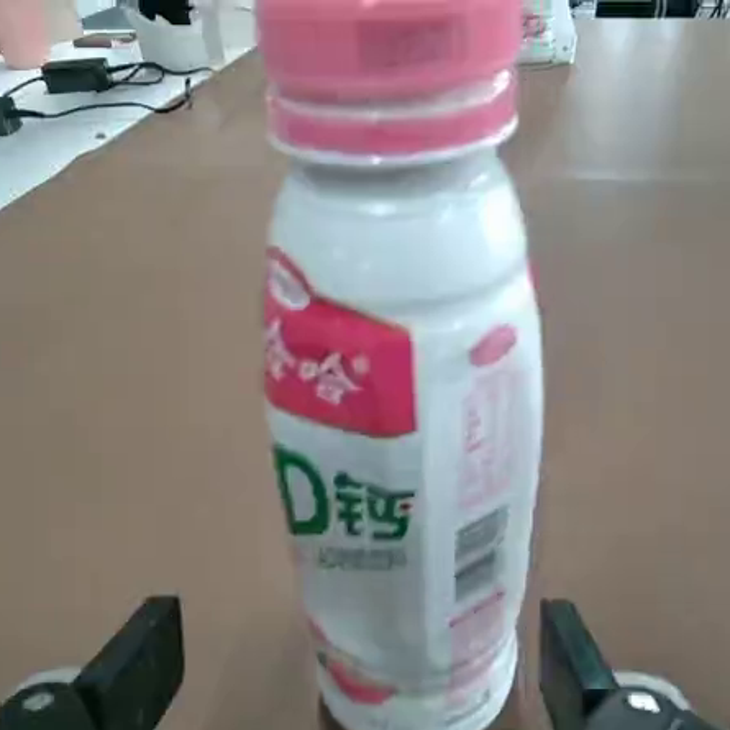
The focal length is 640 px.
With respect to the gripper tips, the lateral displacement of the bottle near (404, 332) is 1.0 cm right.
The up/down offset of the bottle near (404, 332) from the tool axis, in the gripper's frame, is 6.8 cm up.
